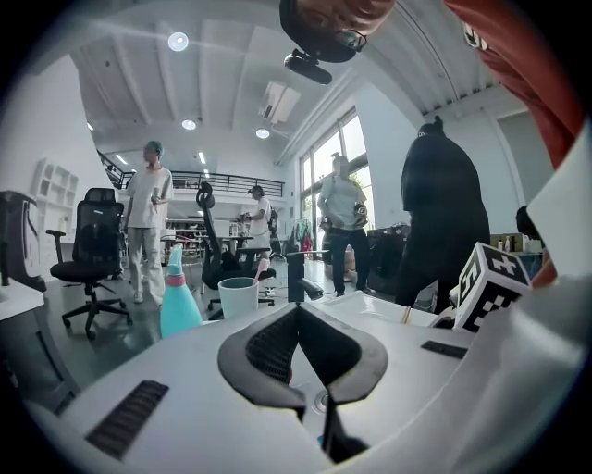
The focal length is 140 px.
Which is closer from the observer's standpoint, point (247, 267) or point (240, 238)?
point (247, 267)

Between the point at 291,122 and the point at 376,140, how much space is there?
3.92 m

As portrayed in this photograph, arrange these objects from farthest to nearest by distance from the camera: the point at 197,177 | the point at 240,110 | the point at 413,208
the point at 197,177 → the point at 240,110 → the point at 413,208

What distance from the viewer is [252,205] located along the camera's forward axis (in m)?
6.17

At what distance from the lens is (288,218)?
647.5cm

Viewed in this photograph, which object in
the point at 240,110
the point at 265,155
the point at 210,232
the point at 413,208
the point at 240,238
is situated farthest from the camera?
the point at 265,155

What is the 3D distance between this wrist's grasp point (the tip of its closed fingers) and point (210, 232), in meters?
1.01

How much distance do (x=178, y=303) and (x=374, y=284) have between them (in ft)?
7.16

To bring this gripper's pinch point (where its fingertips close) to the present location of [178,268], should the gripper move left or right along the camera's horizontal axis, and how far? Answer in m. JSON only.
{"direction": "left", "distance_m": 0.187}

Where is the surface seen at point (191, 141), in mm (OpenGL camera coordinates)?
(-4656, 4231, -4725)

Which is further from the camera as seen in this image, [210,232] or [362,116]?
[362,116]

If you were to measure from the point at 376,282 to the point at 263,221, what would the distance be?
1.96m

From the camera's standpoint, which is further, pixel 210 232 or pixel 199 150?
pixel 199 150

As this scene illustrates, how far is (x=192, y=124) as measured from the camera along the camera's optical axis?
3575 mm

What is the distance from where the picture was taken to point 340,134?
12.164ft

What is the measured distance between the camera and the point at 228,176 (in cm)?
568.5

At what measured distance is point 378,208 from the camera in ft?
8.24

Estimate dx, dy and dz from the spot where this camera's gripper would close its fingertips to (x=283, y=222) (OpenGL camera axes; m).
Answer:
(-0.558, 0.671, -6.804)

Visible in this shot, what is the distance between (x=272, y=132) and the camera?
5.40 meters

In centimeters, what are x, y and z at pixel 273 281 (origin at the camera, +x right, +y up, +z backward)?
(-36.1, -79.9, -229.5)

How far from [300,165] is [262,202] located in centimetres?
468.0

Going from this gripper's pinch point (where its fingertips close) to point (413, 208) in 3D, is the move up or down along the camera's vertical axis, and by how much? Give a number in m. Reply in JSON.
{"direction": "up", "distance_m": 0.202}

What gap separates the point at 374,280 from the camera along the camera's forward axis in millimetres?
1799

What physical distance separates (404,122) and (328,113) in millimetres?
2862

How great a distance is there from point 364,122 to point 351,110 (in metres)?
1.42

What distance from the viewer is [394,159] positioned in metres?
2.14

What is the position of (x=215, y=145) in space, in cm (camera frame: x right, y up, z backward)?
(-358.7, 408.3, -526.1)
